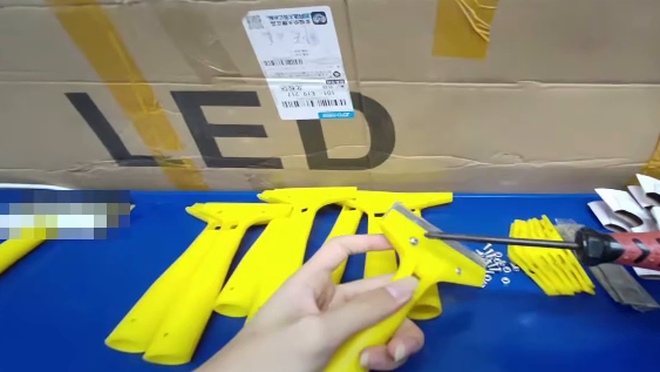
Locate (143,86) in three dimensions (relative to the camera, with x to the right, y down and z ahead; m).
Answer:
(-0.180, -0.131, 0.393)

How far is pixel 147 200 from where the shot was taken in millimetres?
495

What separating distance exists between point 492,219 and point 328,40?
28.5cm

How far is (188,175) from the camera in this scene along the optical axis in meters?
0.482

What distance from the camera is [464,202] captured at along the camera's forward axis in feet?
1.263

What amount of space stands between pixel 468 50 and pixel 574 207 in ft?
0.796

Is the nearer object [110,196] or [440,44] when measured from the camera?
[440,44]

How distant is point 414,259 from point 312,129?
21.9cm

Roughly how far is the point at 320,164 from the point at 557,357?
30.6cm

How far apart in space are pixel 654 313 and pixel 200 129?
1.509ft

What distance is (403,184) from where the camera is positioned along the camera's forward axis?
1.376 feet

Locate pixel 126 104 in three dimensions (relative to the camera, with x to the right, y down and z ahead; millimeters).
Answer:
(-204, -112, 415)

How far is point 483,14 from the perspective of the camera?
0.833 feet

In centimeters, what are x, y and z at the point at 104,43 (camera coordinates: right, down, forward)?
(-19.7, -17.0, 35.8)

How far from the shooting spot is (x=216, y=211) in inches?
16.01

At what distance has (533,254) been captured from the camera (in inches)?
11.73

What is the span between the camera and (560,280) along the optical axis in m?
0.279

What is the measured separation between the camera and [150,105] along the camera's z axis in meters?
0.408

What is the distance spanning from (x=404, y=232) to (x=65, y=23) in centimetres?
36.9
